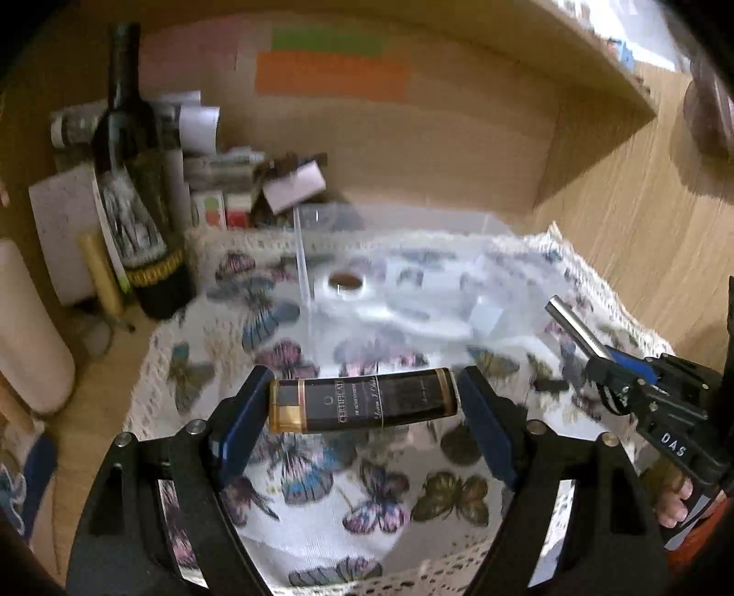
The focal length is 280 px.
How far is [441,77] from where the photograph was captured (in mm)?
307

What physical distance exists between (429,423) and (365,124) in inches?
14.46

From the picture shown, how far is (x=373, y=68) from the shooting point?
287 mm

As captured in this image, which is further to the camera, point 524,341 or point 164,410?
point 524,341

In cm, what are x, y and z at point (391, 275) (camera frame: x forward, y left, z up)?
(33.1, -2.8, 2.4)

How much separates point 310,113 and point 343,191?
0.130 m

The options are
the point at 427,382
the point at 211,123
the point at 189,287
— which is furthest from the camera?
the point at 189,287

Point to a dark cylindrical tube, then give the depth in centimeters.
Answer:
[362,400], 10.3 centimeters

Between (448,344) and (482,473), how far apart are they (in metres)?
0.117

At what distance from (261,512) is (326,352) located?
0.133 meters

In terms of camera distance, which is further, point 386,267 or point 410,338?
point 386,267

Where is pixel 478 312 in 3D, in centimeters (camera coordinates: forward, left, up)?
(22.1, -9.3, -1.3)

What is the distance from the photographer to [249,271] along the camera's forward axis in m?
0.284

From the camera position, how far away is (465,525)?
0.126 m

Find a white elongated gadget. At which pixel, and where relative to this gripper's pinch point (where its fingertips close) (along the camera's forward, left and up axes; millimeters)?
(367, 298), offset (110, 0, 33)

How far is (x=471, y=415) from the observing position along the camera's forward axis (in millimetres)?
92

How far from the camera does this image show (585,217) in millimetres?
363

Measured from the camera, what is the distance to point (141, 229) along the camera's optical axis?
0.172 m

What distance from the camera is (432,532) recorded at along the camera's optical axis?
123 millimetres
